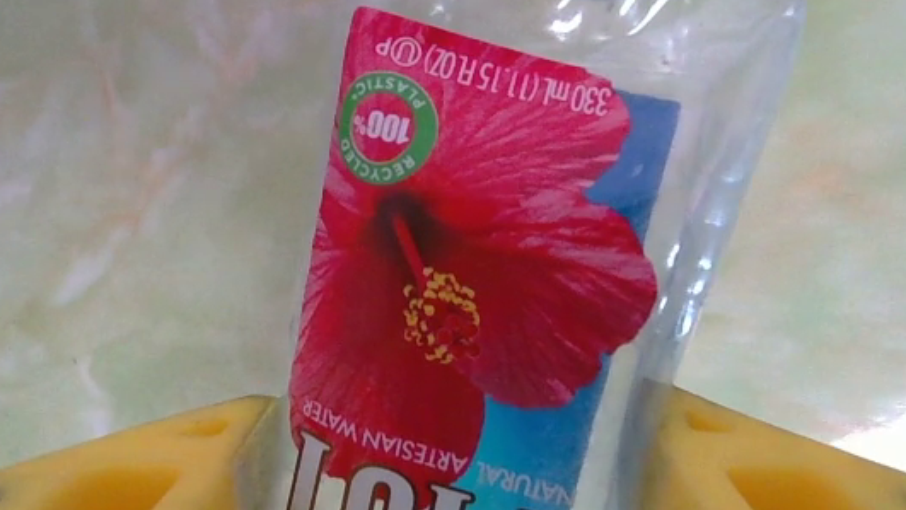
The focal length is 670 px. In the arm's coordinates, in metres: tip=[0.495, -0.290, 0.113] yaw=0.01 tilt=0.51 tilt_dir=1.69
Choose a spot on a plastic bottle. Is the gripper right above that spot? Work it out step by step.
Plastic bottle: at (524, 261)
Where the gripper would land: (446, 384)
Gap right in the picture ≈ 0.009 m
Gap up in the picture ≈ 0.020 m
Picture right, in the arm's axes = (cos(yaw), sin(yaw)) = (cos(0.01), sin(0.01)) = (1.000, 0.010)
Picture up, in the arm's axes = (-sin(yaw), cos(yaw)) = (-0.010, 1.000)
Move = gap right × picture right + gap up × picture up = 0.009 × (1.000, 0.010) + 0.020 × (-0.010, 1.000) = (0.009, 0.020) m
Target = tip + move = (0.495, -0.290) + (0.009, 0.020) = (0.504, -0.270) m
Distance to move = √(0.009² + 0.020²) = 0.022 m
Lined up (within 0.02 m)? 0.022 ≥ 0.02, so no
